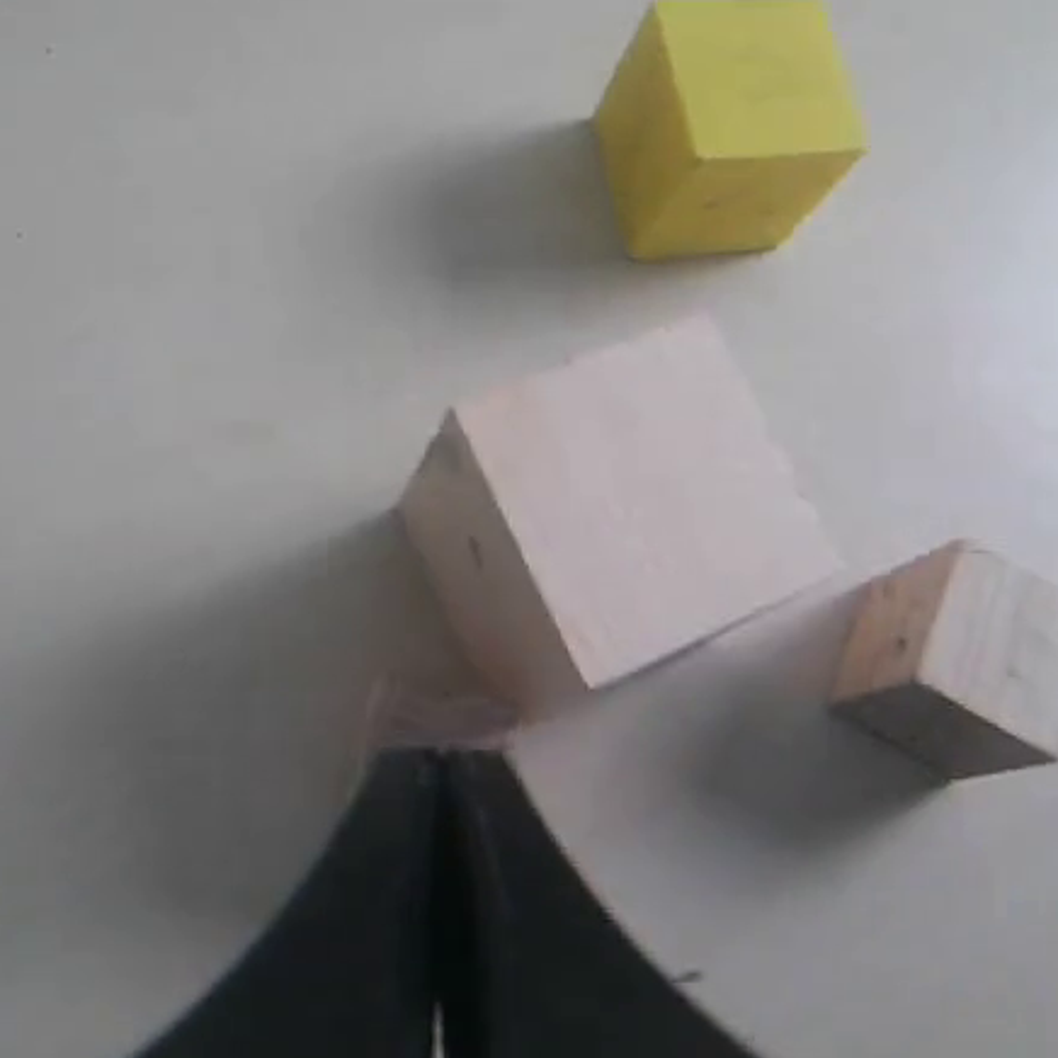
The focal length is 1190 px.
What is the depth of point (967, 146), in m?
0.467
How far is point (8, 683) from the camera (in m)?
0.332
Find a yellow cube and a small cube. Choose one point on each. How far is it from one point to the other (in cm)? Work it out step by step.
Yellow cube: pixel (726, 120), depth ≈ 36.8 cm
Small cube: pixel (964, 670), depth ≈ 33.9 cm
Difference in the image plane ≈ 17.6 cm
Depth difference = 36.8 - 33.9 = 2.9 cm
Total distance = √(difference in the image plane² + depth difference²) = √(17.6² + 2.9²) = 17.8 cm
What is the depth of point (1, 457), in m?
0.351
